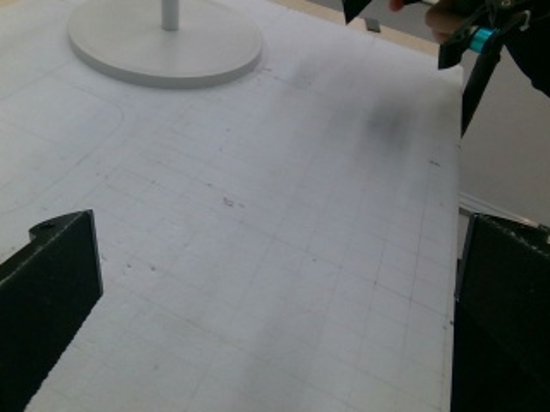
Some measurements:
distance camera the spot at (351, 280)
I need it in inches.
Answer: About 9.7 in.
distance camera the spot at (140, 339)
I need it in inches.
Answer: About 7.4 in.
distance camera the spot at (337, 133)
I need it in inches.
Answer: About 14.2 in.
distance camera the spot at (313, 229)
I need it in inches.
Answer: About 10.6 in.
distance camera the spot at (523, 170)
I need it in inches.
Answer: About 58.8 in.
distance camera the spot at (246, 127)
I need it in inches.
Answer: About 13.1 in.
